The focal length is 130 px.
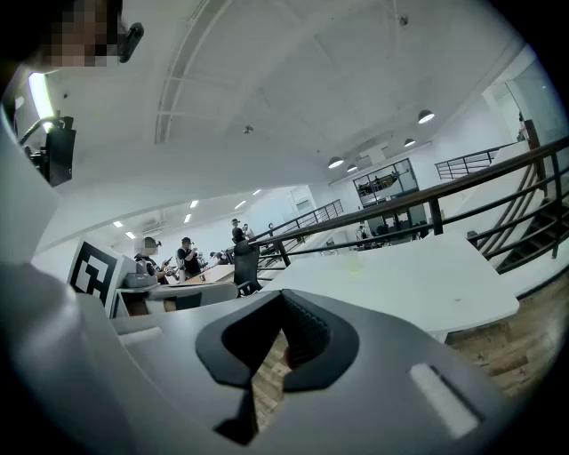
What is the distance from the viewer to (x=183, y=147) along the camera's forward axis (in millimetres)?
2009

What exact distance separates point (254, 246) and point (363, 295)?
1392 millimetres

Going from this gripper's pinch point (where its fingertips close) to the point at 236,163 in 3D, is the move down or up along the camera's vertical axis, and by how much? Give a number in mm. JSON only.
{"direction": "up", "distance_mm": 1467}

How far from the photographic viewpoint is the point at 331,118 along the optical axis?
3178 millimetres

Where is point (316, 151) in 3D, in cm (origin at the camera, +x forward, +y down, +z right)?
(451.5, -272.0, 119.4)

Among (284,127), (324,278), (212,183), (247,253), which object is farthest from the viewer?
(284,127)

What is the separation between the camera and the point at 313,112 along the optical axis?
2846 millimetres

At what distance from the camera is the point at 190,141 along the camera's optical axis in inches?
81.87

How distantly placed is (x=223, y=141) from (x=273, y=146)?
147.9 cm

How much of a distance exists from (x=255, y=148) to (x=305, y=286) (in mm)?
3454

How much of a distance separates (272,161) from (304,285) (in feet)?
11.828

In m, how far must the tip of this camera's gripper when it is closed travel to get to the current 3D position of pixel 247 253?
1.713

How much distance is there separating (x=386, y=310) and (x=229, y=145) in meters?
3.511

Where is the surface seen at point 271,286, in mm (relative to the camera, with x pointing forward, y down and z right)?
(899, 434, -85)

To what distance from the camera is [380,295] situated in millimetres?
436

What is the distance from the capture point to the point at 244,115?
2327 mm

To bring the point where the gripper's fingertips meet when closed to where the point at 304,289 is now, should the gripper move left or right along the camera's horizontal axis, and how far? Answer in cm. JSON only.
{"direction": "right", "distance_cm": 12.6}

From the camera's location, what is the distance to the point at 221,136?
8.181 feet

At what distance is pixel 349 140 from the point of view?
4424mm

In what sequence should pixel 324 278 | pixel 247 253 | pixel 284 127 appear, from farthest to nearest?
pixel 284 127, pixel 247 253, pixel 324 278

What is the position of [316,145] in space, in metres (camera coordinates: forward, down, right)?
(4.184, -2.771, 1.122)

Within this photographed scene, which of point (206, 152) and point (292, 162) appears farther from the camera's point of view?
point (292, 162)

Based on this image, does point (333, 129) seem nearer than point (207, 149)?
No

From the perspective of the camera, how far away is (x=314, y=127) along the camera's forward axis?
3.386 metres

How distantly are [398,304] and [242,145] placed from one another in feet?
11.958

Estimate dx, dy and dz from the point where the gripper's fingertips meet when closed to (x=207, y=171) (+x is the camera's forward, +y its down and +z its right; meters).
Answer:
(2.301, -1.154, -1.532)

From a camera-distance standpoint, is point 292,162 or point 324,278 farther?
point 292,162
